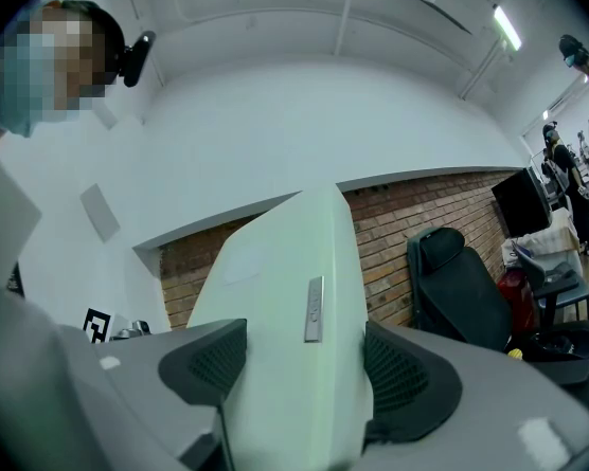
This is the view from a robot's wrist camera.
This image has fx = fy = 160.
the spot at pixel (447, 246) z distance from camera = 0.556 meters
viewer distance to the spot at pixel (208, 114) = 0.740 meters
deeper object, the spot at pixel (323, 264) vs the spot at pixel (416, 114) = the spot at pixel (416, 114)
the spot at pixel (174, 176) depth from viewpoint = 0.615 meters
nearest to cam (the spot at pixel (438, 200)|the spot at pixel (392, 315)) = the spot at pixel (392, 315)
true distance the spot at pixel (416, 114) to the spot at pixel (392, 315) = 1.384 meters
